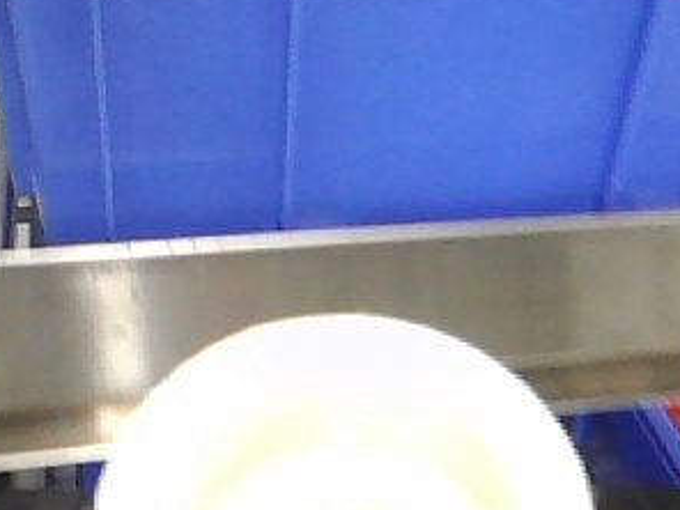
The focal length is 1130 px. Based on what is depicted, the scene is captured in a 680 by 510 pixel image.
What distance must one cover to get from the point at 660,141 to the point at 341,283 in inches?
5.74

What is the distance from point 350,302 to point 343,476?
1.044 ft

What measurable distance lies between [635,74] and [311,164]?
12.9 centimetres

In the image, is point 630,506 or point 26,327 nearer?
point 630,506

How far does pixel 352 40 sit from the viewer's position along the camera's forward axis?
1.329 ft

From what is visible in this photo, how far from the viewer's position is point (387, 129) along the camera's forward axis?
1.417 ft

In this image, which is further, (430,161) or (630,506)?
(430,161)

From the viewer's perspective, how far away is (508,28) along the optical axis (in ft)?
1.355

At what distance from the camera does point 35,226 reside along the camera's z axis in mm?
445

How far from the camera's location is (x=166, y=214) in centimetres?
43.9

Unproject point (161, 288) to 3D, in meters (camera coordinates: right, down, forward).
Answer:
(-0.066, 0.012, 0.416)

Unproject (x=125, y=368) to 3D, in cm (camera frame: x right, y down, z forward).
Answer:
(-8.0, 4.2, 42.4)

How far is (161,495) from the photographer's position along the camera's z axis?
10.3 centimetres

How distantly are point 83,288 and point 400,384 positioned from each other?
1.017 feet

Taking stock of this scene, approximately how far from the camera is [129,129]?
41.6 centimetres

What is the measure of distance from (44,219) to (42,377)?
6.3 cm

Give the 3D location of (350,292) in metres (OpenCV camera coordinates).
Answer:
(0.004, 0.014, 0.433)

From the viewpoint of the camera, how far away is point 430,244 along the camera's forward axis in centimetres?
43.2

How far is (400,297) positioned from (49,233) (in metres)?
0.139

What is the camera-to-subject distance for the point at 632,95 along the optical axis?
1.462ft
